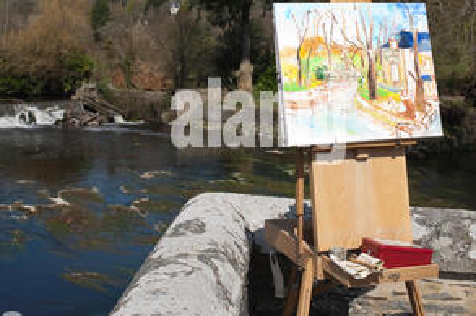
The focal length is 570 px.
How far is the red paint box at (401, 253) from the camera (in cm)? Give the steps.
Opposite edges: (360, 250), (432, 260)
Actual size ≈ 33.7 cm
Apparent size = √((432 − 360)² + (260 − 250)²) = 73 px
Depth = focal length × actual size / apparent size = 570 × 33.7 / 73 = 263.1 cm
